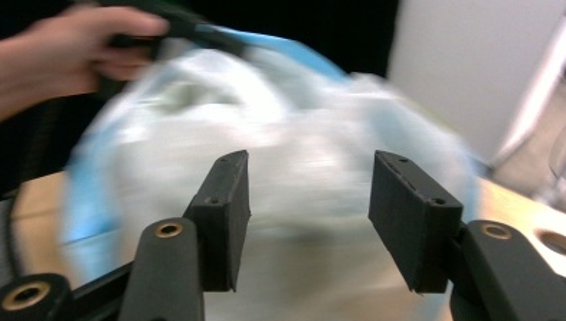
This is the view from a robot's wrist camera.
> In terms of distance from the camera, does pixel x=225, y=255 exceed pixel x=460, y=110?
No
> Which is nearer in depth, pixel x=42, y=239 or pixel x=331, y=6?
Pixel x=42, y=239
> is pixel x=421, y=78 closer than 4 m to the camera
Yes
